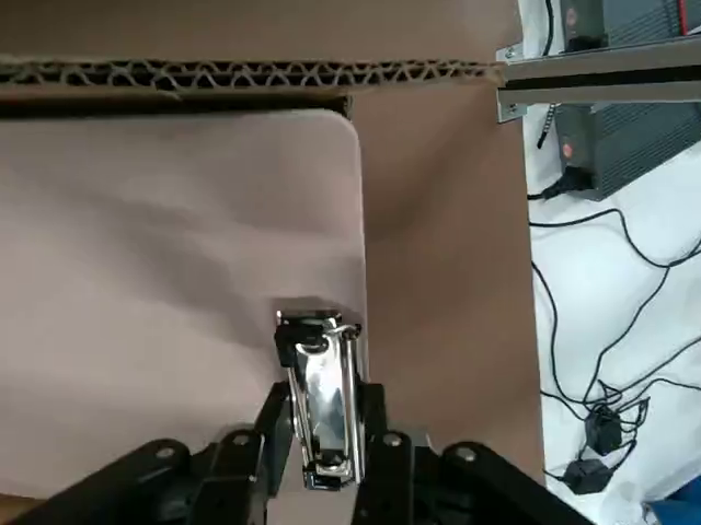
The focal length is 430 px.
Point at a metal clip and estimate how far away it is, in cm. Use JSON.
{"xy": [318, 347], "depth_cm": 14.7}
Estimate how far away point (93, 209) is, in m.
0.155
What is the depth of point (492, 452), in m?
0.103
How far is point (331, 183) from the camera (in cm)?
14.5
